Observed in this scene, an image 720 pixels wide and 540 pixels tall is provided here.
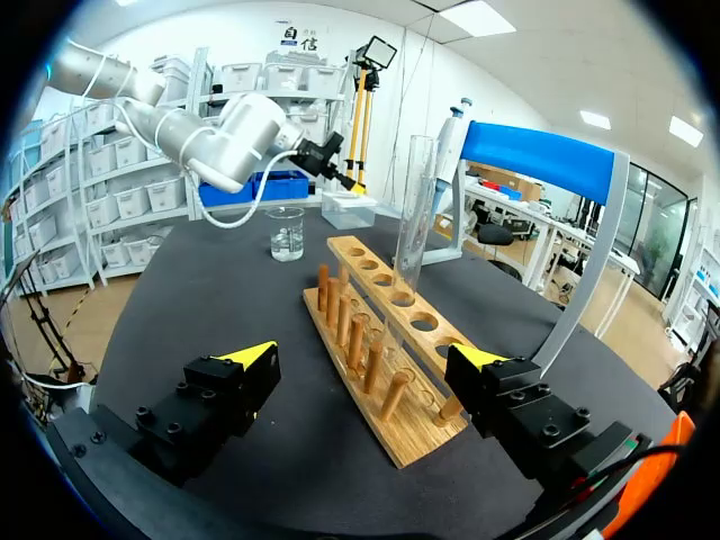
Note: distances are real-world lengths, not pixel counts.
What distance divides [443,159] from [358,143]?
6.950 feet

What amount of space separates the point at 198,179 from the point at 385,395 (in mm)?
1897

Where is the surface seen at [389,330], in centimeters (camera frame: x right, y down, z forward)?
(2.2, 5.9, 20.2)

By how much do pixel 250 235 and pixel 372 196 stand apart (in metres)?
2.282

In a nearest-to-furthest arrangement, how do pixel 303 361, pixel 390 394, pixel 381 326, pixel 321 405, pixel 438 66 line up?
pixel 390 394 < pixel 321 405 < pixel 303 361 < pixel 381 326 < pixel 438 66

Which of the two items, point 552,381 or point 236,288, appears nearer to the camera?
point 552,381

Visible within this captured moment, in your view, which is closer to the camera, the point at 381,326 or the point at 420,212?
the point at 420,212

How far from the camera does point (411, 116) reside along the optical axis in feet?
7.742

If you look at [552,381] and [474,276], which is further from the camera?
[474,276]

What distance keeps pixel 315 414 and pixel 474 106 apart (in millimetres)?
3809

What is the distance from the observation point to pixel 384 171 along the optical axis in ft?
8.356

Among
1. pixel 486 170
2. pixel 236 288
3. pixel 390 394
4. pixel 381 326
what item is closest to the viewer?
pixel 390 394

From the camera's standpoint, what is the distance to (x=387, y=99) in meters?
2.142

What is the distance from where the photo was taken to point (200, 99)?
1050 millimetres

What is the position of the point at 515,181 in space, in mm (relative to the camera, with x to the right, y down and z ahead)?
(1966, -1057, 2511)

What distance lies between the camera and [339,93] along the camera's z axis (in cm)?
150.7

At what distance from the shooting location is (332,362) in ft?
0.742

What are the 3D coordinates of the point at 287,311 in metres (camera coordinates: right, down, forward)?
(-0.099, 0.062, 0.289)

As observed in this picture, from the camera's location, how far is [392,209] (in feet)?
2.154

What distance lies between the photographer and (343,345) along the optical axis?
0.228m

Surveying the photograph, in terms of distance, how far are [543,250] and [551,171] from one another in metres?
1.808

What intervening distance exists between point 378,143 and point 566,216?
491.6 cm

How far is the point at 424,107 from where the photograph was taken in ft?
7.778
